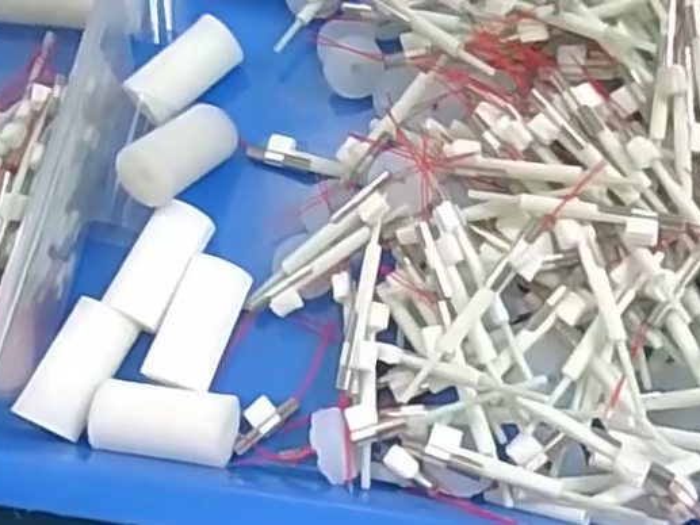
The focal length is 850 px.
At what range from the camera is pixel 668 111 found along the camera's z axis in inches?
9.81

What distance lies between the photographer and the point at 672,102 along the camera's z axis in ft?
0.815

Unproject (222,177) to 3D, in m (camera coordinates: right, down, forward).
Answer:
(-0.043, -0.029, 0.290)

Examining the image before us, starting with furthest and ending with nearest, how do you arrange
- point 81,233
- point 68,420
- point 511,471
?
point 81,233, point 68,420, point 511,471

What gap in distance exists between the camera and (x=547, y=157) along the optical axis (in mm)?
257

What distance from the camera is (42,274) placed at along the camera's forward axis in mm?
264

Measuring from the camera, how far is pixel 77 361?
0.258 metres

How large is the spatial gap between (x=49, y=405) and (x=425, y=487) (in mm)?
114

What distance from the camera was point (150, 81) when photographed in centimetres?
29.2

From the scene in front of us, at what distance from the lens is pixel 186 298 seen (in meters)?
0.262

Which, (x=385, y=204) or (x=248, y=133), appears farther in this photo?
(x=248, y=133)

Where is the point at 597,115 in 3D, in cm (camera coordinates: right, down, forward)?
(7.4, -4.4, 25.3)

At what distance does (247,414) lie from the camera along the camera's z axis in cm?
25.7

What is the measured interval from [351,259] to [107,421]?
8.7 centimetres

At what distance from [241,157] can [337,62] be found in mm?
47

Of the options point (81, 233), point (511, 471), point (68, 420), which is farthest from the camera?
point (81, 233)

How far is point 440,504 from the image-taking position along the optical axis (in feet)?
0.772

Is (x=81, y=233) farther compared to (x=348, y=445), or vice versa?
(x=81, y=233)

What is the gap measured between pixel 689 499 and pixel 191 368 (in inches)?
5.64

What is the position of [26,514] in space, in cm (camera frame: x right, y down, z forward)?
(-8.6, 6.7, 22.8)

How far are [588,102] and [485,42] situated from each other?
0.039 metres

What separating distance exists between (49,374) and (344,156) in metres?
0.113
